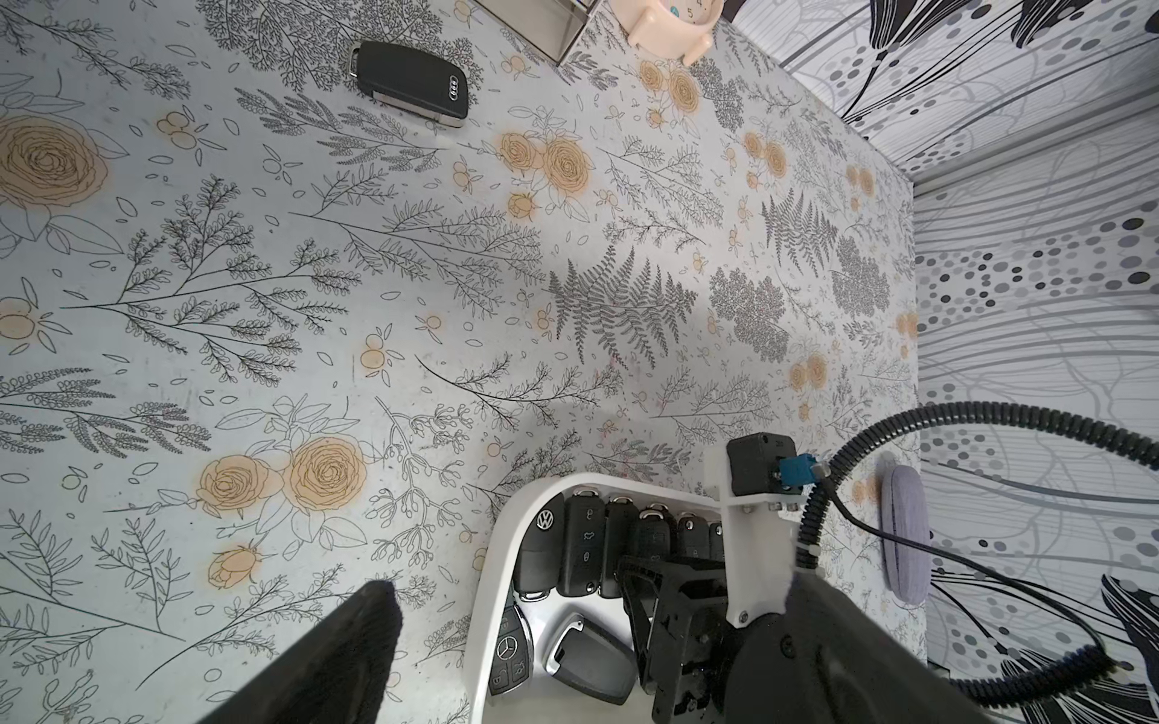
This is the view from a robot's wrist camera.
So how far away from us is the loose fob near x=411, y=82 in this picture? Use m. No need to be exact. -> 0.25m
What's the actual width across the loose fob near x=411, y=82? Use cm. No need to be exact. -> 4cm
